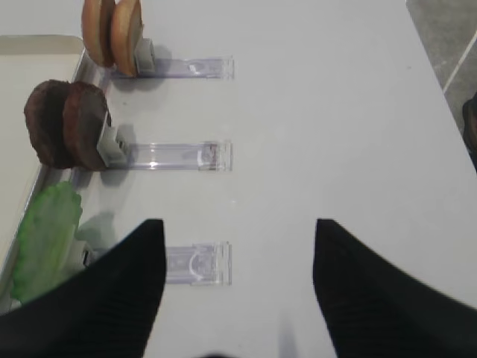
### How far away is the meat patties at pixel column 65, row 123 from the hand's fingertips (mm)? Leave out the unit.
273

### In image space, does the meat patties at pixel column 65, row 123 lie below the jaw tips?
no

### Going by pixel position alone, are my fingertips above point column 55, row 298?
yes

